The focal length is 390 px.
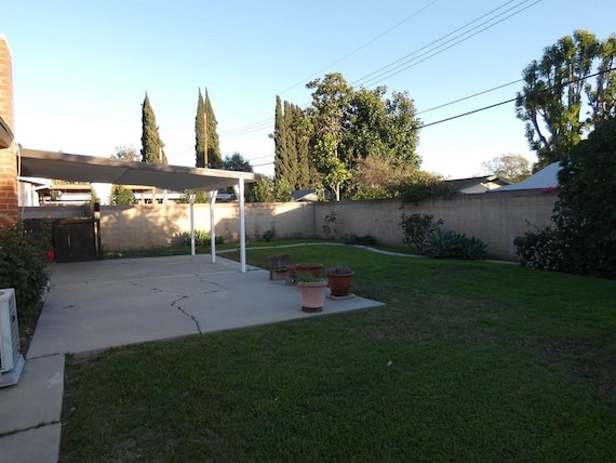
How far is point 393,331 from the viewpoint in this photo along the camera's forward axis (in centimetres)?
486

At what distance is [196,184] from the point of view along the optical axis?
11.1 m

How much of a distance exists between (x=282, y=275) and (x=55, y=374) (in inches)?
213

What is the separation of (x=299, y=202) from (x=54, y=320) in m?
15.6

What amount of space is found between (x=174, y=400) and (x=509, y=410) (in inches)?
102

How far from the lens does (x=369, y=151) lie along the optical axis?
2431 cm

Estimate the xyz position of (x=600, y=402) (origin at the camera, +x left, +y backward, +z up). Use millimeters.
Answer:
(-2271, -3062, -1330)

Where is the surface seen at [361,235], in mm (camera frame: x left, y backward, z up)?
(-2469, -18023, -165)

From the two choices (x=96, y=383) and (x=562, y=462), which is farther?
(x=96, y=383)

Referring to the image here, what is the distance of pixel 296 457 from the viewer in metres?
2.41

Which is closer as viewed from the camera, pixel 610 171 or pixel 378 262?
pixel 610 171

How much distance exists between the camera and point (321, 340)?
4.58 metres

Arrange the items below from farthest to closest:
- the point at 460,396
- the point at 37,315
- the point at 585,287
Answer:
1. the point at 585,287
2. the point at 37,315
3. the point at 460,396

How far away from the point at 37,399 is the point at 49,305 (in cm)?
397

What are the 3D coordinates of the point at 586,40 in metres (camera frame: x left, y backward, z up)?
(-17.78, -25.02, 12.21)

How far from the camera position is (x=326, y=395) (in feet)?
10.5

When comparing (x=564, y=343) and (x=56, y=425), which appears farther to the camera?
(x=564, y=343)

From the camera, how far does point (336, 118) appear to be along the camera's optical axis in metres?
24.5

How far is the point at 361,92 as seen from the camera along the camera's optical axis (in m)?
24.4

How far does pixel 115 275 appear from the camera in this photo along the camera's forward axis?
9697mm

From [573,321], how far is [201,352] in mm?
4726

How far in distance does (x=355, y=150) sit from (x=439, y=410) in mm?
23225

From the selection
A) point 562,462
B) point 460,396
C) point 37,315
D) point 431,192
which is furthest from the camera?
point 431,192
